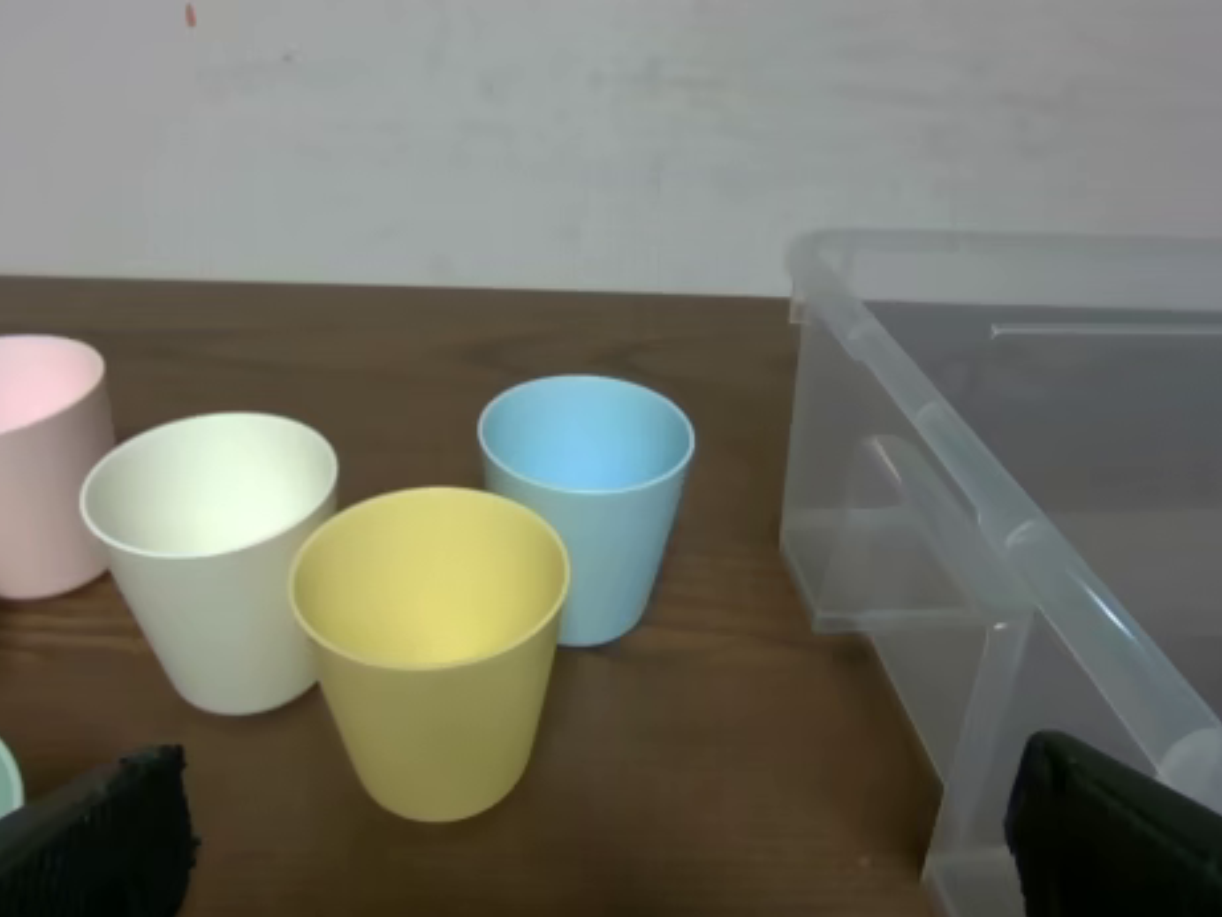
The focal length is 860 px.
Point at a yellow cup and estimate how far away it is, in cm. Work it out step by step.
Location: (428, 579)
Edge pixels: (398, 493), (505, 795)
Apparent size = √((505 − 398)² + (795 − 493)²) = 320 px
Real size ≈ 10.0 cm
Distance from the camera = focal length × real size / apparent size = 860 × 10.0 / 320 = 26.9 cm
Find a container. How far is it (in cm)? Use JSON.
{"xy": [1104, 478], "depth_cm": 41.1}
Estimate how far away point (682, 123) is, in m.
0.544
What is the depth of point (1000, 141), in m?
0.557
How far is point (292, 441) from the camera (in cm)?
29.4
